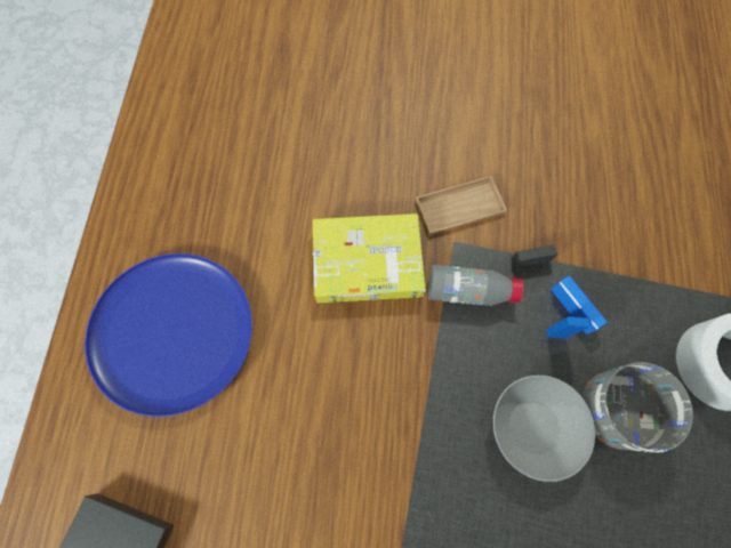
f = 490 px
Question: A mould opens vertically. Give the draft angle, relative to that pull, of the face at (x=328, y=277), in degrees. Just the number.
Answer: 90

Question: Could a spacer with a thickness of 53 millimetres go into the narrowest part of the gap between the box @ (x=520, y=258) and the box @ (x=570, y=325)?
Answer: yep

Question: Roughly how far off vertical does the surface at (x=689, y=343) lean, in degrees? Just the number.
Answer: 0

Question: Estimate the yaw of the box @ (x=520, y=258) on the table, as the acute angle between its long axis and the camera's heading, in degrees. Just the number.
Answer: 78

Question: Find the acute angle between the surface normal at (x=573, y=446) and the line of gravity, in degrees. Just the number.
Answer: 47

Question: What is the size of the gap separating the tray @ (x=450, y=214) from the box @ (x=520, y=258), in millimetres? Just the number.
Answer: 63

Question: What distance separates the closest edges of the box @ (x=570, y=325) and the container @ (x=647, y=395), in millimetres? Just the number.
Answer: 55

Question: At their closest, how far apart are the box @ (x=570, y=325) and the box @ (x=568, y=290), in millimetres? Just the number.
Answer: 20

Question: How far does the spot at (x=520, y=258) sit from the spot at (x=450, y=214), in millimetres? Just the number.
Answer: 113

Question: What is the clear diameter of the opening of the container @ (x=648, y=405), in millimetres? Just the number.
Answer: 92

